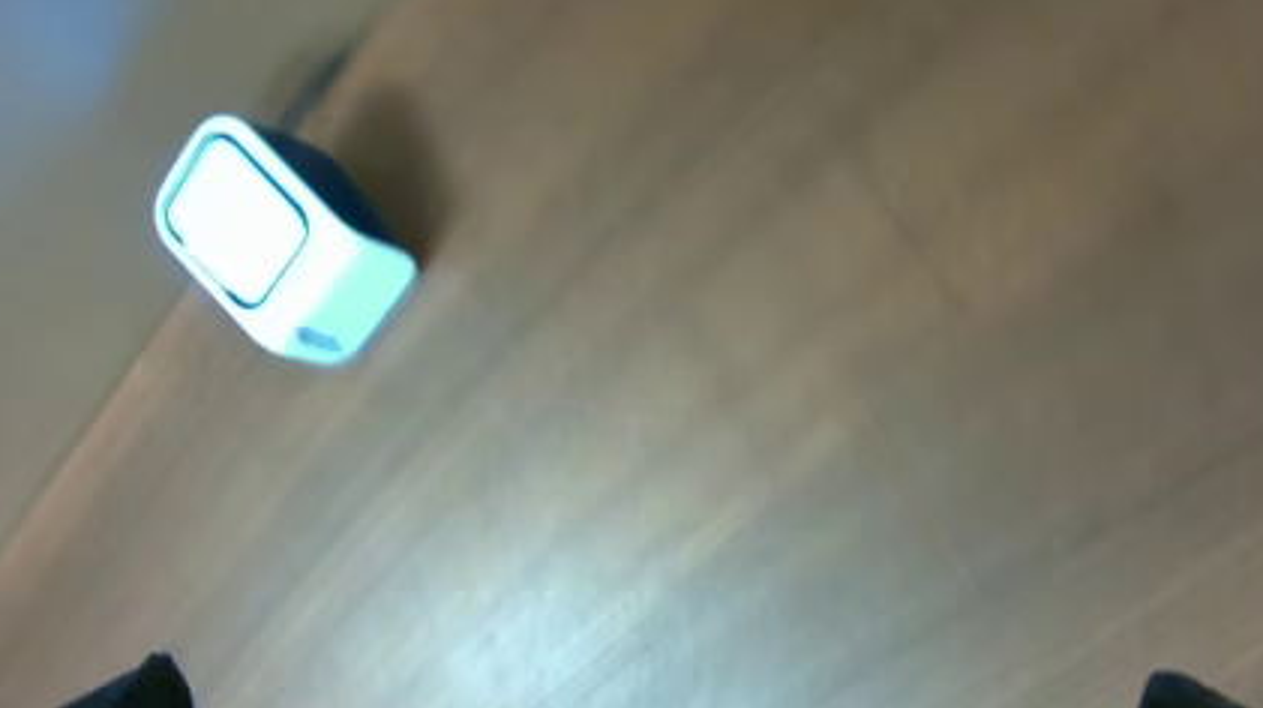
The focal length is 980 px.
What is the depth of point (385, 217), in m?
0.58
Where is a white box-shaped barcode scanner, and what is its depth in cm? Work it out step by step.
Location: (271, 229)
Edge pixels: (189, 145), (374, 330)
Apparent size = sqrt((374 - 189)^2 + (330 - 145)^2) = 262 px
Real size: about 14.1 cm
Depth = focal length * real size / apparent size = 980 * 14.1 / 262 = 52.7 cm
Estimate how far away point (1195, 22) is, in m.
0.36
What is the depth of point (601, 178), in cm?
50.3
